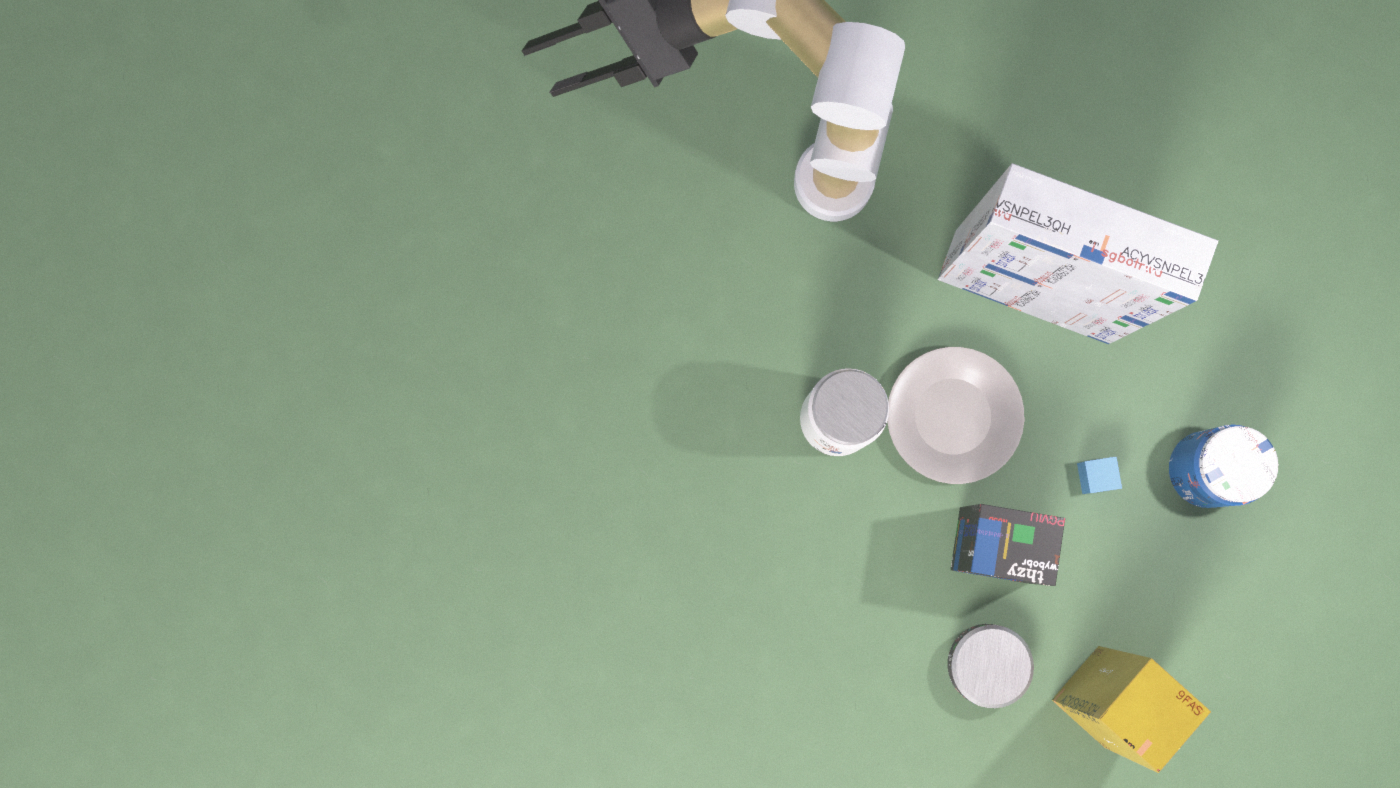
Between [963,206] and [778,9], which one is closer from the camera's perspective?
[778,9]

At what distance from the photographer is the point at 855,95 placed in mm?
1281

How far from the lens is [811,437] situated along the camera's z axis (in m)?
1.599

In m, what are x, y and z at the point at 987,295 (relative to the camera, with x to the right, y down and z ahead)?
(0.307, -0.105, 1.657)

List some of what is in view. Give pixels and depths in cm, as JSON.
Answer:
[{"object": "box", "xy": [1008, 544], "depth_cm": 152.3}, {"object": "jar", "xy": [1223, 466], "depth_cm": 154.7}]

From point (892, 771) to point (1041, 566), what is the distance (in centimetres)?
28.0

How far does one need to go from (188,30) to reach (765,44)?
630 mm

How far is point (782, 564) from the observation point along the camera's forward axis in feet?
5.386

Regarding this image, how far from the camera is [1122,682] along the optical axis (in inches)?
57.71

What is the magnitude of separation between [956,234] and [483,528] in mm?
592

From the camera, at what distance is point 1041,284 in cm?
152.6

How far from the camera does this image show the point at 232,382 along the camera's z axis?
1.657 m

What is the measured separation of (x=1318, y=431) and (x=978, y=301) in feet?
1.272

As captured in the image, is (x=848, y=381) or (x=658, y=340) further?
(x=658, y=340)

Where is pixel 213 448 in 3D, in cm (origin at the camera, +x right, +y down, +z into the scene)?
(-51.7, 5.8, 164.9)

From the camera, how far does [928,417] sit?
165.4 centimetres

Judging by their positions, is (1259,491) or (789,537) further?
(789,537)

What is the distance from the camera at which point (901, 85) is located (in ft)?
5.561
